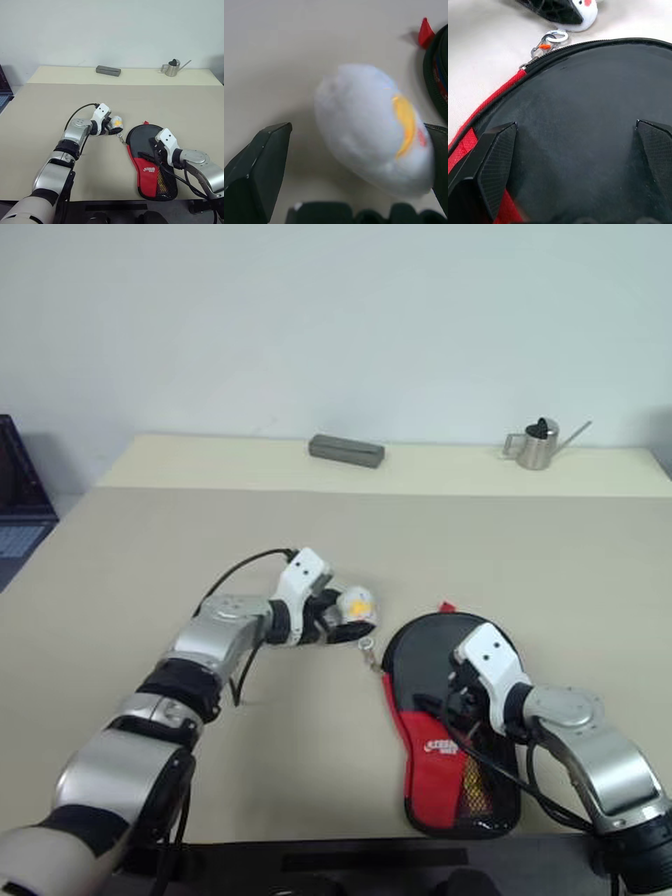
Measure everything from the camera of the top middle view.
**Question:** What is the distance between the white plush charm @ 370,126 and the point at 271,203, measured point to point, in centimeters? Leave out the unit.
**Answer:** 4.8

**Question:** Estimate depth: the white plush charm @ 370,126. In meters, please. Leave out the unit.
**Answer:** 0.068

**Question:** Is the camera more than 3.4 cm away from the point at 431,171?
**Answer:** Yes

